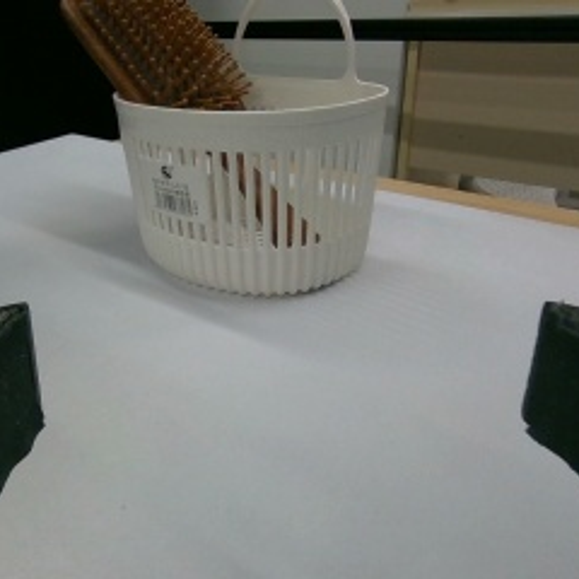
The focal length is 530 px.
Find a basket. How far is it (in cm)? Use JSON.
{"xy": [252, 179], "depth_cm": 25.4}
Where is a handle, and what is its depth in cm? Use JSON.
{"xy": [351, 68], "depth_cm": 29.8}
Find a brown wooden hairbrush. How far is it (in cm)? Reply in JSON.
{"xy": [160, 54], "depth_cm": 30.5}
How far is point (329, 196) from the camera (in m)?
0.27
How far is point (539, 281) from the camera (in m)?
0.30
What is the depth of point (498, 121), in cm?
129.1
